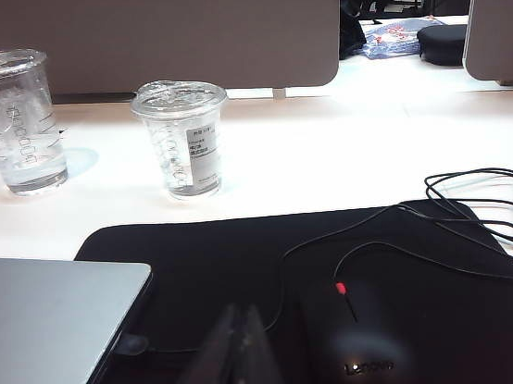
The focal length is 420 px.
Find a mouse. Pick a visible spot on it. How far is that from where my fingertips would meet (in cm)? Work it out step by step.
Where the fingertips would meet: pixel (243, 324), depth ≈ 9.6 cm
Mouse: pixel (356, 346), depth ≈ 24.0 cm
Ahead = object depth − fingertip depth = 24.0 − 9.6 = 14.4 cm
Right of the fingertips ≈ 5.1 cm
Down from the fingertips ≈ 6.8 cm
Total distance = √(ahead² + right² + down²) = √(14.4² + 5.1² + 6.8²) = 16.7 cm
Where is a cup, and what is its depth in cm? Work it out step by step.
Location: (21, 134)
Edge pixels: (5, 51), (32, 193)
Size in pixels = √((32 − 5)² + (193 − 51)²) = 145 px
Physical size ≈ 15.5 cm
Distance from the camera = focal length × physical size ÷ size in pixels = 420 × 15.5 ÷ 145 = 44.9 cm
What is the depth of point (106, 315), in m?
0.28
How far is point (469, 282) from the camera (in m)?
0.31
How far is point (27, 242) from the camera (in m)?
0.40
